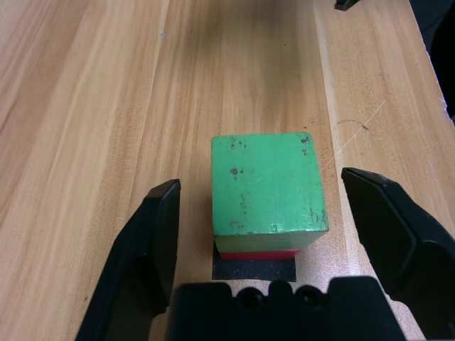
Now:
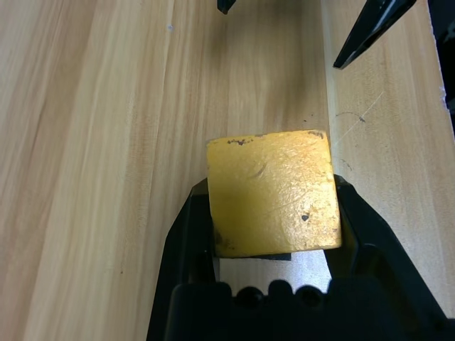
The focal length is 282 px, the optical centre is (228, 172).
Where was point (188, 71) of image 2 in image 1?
[179, 75]
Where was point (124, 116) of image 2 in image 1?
[105, 117]
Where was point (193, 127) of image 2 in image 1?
[182, 131]
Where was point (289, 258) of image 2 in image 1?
[294, 279]
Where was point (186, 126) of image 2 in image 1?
[175, 129]
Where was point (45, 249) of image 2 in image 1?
out of view
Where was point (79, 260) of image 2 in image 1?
[33, 283]
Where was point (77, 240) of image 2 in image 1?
[33, 257]
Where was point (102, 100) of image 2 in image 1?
[82, 101]
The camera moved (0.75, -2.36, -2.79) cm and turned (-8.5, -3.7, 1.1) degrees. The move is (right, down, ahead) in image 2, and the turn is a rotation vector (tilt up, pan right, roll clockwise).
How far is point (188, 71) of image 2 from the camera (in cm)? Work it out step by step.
Match in image 1: (179, 75)
Lens distortion: small
With the camera's turn undone = (179, 75) rotated by (8.5, 3.7, -1.1) degrees = (193, 27)
Parallax in y = 27 - 71 = -44 px
Pixels from centre = 27 - 172 = -145 px
Depth = (focal length * move down - pixels from centre * move ahead) / parallax = (282 * (-2.36) - (-145) * (-2.79)) / (-44) = (-665.52 - 404.55) / (-44) = -1070.07 / (-44) = 24.3 cm
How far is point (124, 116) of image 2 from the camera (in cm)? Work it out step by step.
Match in image 1: (105, 117)
Lens distortion: small
With the camera's turn undone = (105, 117) rotated by (8.5, 3.7, -1.1) degrees = (120, 76)
Parallax in y = 76 - 116 = -40 px
Pixels from centre = 76 - 172 = -96 px
Depth = (focal length * move down - pixels from centre * move ahead) / parallax = (282 * (-2.36) - (-96) * (-2.79)) / (-40) = (-665.52 - 267.84) / (-40) = -933.36 / (-40) = 23.3 cm
